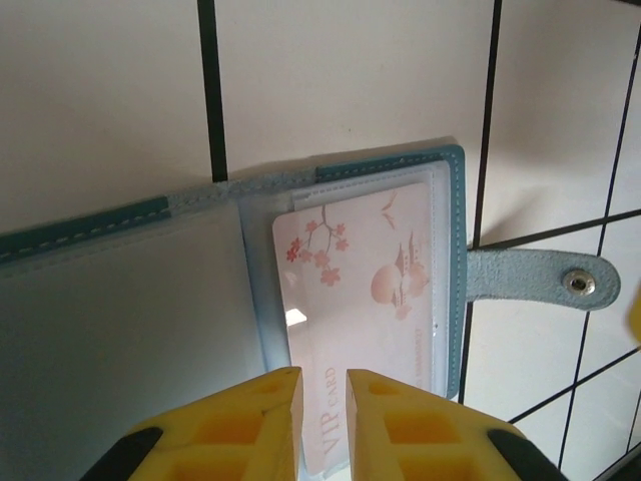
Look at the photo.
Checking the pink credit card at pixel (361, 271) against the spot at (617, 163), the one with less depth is the pink credit card at pixel (361, 271).
